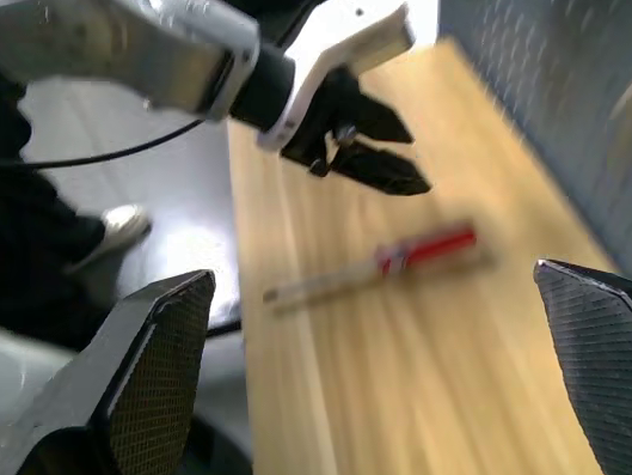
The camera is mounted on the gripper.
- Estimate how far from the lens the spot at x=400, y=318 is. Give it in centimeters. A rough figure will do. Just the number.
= 33
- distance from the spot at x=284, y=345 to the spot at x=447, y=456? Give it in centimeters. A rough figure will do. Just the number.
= 13
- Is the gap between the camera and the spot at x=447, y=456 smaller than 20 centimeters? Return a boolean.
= false
